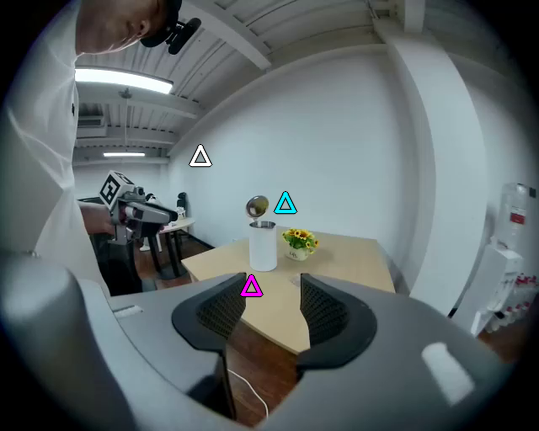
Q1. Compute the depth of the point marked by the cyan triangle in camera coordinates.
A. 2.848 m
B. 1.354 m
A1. B

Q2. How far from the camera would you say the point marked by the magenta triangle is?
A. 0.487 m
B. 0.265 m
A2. A

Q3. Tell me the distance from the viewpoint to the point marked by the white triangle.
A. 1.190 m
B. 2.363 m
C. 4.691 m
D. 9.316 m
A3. B

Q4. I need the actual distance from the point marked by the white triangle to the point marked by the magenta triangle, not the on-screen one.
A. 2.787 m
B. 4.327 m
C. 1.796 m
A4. A

